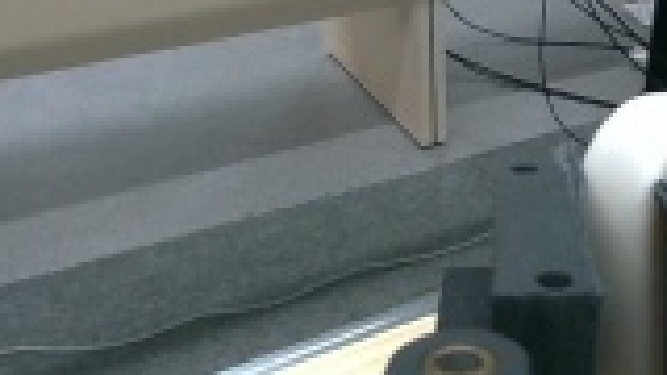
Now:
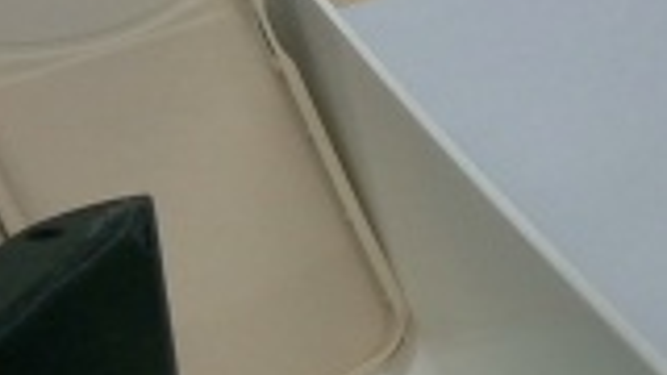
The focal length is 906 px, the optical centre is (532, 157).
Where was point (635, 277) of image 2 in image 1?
out of view
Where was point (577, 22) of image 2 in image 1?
out of view
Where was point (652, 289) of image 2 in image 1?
out of view
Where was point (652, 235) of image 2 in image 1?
out of view
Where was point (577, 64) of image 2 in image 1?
out of view
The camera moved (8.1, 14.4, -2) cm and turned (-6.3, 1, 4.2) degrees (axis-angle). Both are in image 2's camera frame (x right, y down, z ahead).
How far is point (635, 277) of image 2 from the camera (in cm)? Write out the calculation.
Match in image 1: out of view, so can't triangulate
Depth ≈ 28.8 cm
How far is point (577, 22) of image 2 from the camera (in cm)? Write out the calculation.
Match in image 1: out of view, so can't triangulate
Depth ≈ 42.1 cm
